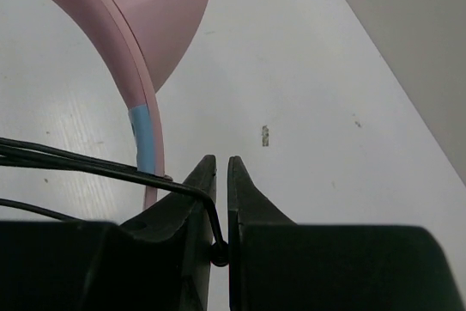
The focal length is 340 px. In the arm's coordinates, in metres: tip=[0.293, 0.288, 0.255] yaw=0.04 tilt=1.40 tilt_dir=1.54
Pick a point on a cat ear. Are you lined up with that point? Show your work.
Cat ear: at (162, 9)
Spot straight below the gripper: (148, 245)
Offset right in the picture ≈ -0.037 m (measured parallel to the ground, though from here the point appears right of the landing spot)
Offset up in the picture ≈ 0.039 m
Picture right, in the arm's axes = (cos(yaw), sin(yaw)) = (cos(0.04), sin(0.04)) = (0.999, 0.040)
Picture up, in the arm's axes = (-sin(yaw), cos(yaw)) = (-0.040, 0.999)
Move = offset right * picture right + offset up * picture up = -0.037 * (0.999, 0.040) + 0.039 * (-0.040, 0.999) = (-0.039, 0.037) m
Goal = tip + move = (0.293, 0.288) + (-0.039, 0.037) = (0.254, 0.325) m
Length of the move = sqrt((-0.039)^2 + 0.037^2) = 0.054 m
Lined up (within 0.02 m)? 0.054 >= 0.02, so no
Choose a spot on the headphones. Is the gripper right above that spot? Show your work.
Headphones: at (139, 19)
Spot straight below the gripper: (148, 245)
Offset right in the picture ≈ -0.045 m
Offset up in the picture ≈ 0.031 m
Picture right, in the arm's axes = (cos(yaw), sin(yaw)) = (cos(0.04), sin(0.04)) = (0.999, 0.040)
Picture up, in the arm's axes = (-sin(yaw), cos(yaw)) = (-0.040, 0.999)
Move = offset right * picture right + offset up * picture up = -0.045 * (0.999, 0.040) + 0.031 * (-0.040, 0.999) = (-0.046, 0.029) m
Goal = tip + move = (0.293, 0.288) + (-0.046, 0.029) = (0.247, 0.317) m
Length of the move = sqrt((-0.046)^2 + 0.029^2) = 0.054 m
Lined up (within 0.02 m)? 0.054 >= 0.02, so no
